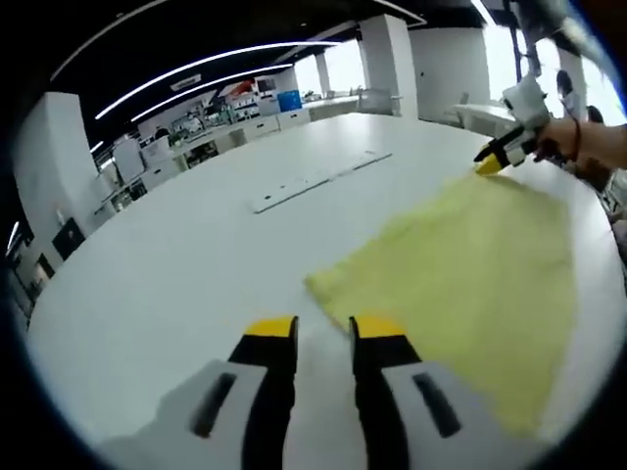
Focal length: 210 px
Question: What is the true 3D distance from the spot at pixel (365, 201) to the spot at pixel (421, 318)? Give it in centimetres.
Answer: 17.2

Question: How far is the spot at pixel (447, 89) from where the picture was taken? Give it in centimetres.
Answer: 298.9

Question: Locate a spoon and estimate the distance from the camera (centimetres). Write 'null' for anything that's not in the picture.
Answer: null

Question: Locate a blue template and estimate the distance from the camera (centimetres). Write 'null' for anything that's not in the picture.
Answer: null

